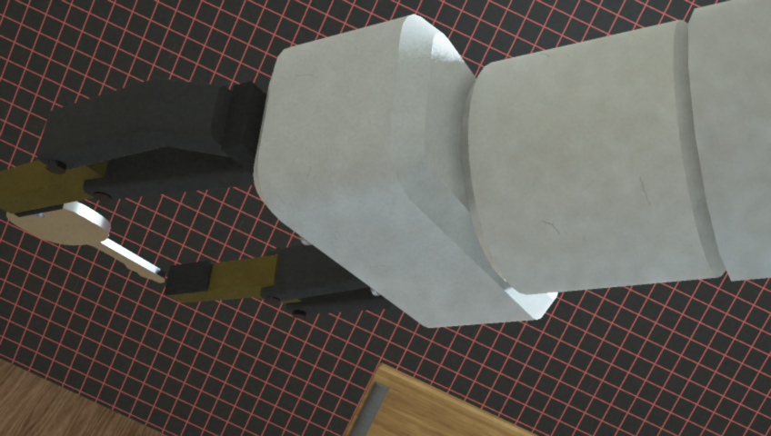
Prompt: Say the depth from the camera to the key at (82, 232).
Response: The key at (82, 232) sits about 0.26 metres away.

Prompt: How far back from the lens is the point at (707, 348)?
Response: I'd estimate 2.54 metres.

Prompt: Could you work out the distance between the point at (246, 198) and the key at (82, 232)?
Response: Around 2.30 metres.

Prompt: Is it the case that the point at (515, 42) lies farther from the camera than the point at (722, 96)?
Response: yep

